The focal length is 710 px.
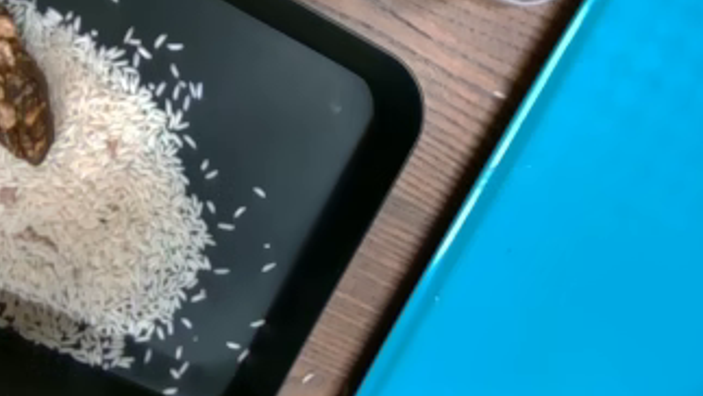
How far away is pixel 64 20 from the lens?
0.272 m

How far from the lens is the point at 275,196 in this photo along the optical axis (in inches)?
11.87

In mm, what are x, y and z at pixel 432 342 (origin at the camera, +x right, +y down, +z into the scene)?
(37, 67, 331)

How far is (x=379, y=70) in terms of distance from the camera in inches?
11.65

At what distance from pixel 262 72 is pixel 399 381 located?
155 mm

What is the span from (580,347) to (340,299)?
0.396ft

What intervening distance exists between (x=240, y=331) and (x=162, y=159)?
83mm

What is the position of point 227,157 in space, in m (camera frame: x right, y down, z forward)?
(-0.052, -0.017, 0.294)

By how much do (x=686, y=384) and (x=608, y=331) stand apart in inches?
2.14

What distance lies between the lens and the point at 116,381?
11.92 inches

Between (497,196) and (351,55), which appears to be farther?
(497,196)

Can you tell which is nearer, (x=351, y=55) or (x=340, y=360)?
(x=351, y=55)

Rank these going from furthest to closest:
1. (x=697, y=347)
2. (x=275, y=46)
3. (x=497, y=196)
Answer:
(x=697, y=347) → (x=497, y=196) → (x=275, y=46)

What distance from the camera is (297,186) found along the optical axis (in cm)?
30.3

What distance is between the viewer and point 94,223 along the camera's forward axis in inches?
11.14

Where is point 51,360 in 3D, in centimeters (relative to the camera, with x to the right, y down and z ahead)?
(-13.0, 7.0, 29.5)

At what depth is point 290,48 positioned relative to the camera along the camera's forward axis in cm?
29.1

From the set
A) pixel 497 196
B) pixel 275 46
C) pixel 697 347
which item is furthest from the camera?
pixel 697 347

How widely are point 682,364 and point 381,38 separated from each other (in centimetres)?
22.1

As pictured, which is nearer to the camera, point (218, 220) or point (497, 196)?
point (218, 220)

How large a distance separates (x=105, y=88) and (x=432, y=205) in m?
0.148

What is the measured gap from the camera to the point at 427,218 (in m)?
0.320

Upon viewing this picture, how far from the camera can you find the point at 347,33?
11.51 inches
